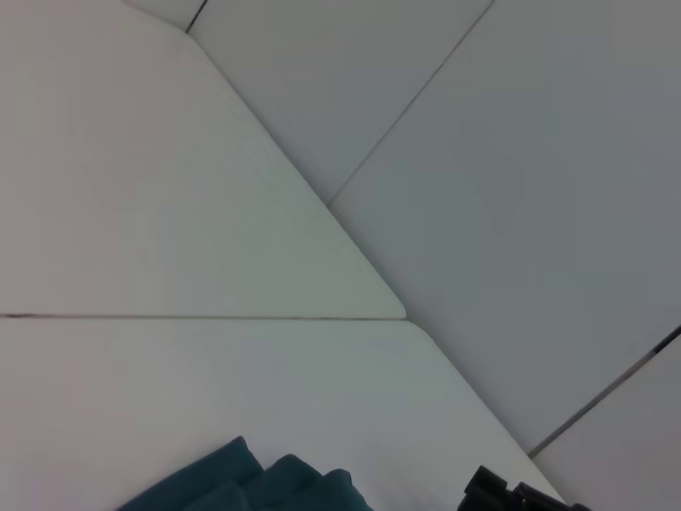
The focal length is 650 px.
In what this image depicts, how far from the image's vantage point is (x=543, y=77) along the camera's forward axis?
2.303ft

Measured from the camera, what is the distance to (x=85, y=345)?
1.269 feet

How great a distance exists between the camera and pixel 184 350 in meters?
0.441

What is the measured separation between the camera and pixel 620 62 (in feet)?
2.158

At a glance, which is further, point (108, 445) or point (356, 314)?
point (356, 314)

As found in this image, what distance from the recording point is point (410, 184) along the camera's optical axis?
2.580ft

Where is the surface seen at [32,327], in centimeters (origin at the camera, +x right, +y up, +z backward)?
(-17.1, -3.8, -37.1)

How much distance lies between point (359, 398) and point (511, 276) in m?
0.260

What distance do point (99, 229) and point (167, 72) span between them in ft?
1.377

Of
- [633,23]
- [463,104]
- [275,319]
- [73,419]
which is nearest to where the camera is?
[73,419]

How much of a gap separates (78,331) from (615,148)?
1.743ft

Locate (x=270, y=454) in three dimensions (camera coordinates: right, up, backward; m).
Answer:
(-0.040, -0.125, -0.419)

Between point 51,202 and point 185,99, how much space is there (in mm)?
375

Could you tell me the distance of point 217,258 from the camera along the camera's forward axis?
563mm

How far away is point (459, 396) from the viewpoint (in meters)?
0.667

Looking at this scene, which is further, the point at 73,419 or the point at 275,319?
the point at 275,319

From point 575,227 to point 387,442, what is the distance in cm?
31.3

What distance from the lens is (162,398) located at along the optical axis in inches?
15.52

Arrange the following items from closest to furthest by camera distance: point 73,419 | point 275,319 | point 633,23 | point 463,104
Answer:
point 73,419 < point 275,319 < point 633,23 < point 463,104

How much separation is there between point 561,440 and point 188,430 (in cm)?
43.0

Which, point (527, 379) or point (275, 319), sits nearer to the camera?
point (275, 319)

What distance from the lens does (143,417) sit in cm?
37.3

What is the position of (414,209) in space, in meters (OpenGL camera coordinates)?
(0.097, 0.061, -0.780)
